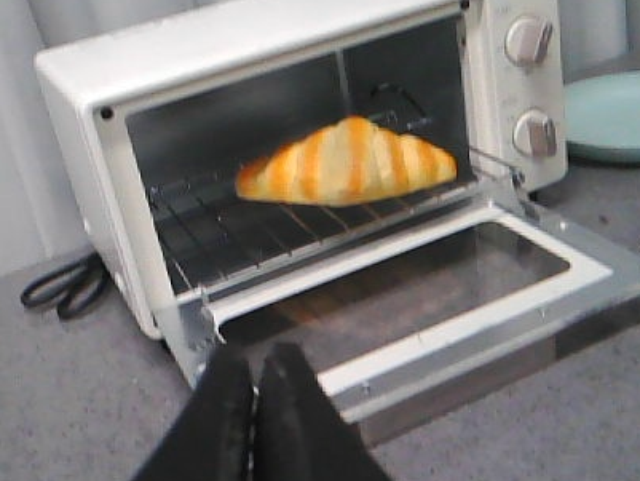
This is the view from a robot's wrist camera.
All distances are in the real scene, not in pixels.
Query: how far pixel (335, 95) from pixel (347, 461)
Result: 667 millimetres
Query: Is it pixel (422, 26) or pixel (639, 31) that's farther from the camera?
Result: Pixel (639, 31)
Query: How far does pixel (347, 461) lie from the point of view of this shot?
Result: 83 millimetres
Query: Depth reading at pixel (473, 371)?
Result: 467 millimetres
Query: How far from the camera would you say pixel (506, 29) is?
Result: 559 millimetres
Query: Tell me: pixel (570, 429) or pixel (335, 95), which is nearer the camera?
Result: Pixel (570, 429)
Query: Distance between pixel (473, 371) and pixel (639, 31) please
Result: 709 millimetres
